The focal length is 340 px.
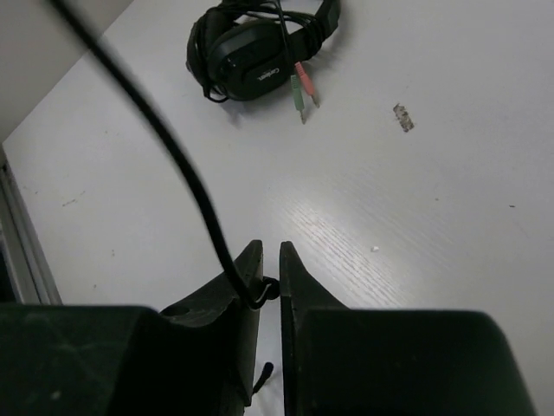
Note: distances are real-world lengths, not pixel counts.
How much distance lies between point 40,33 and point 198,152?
39.4cm

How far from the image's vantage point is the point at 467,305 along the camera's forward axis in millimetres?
230

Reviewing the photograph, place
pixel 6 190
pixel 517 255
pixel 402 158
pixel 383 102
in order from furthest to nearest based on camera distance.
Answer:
pixel 6 190 → pixel 383 102 → pixel 402 158 → pixel 517 255

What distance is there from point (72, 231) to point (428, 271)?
41.3cm

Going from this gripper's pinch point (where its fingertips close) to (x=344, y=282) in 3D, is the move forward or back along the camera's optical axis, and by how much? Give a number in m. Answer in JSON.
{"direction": "forward", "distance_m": 0.120}

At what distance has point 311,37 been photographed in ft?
1.089

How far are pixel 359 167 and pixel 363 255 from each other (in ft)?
0.259

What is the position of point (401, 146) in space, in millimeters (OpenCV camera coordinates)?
(101, -51, 292)

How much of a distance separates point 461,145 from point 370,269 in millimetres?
124

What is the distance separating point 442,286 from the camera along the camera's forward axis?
240 mm

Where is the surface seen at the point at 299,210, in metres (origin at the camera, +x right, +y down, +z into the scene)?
(0.013, 0.004, 0.308)

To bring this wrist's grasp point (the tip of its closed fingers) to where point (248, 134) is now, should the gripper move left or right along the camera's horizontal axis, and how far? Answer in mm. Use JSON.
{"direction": "left", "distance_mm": 34}

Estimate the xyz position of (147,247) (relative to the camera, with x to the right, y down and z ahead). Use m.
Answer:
(-0.147, 0.045, 0.364)

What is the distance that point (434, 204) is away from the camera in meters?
0.263

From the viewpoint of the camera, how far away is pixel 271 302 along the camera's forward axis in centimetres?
8.1

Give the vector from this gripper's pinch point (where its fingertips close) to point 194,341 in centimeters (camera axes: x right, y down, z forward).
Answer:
(-0.6, -0.2, -10.6)

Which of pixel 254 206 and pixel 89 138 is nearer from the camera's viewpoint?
pixel 254 206

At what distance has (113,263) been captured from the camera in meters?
0.375

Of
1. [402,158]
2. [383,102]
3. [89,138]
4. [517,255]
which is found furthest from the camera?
[89,138]

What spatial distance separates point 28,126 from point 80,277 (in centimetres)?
34.5

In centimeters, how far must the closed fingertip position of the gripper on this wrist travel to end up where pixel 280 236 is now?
15.8

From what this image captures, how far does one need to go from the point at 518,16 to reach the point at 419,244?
0.223m

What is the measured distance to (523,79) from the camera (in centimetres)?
27.2

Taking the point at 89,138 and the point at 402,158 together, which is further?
the point at 89,138

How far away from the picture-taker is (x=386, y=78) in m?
0.324

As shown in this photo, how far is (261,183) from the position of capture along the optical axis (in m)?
0.336
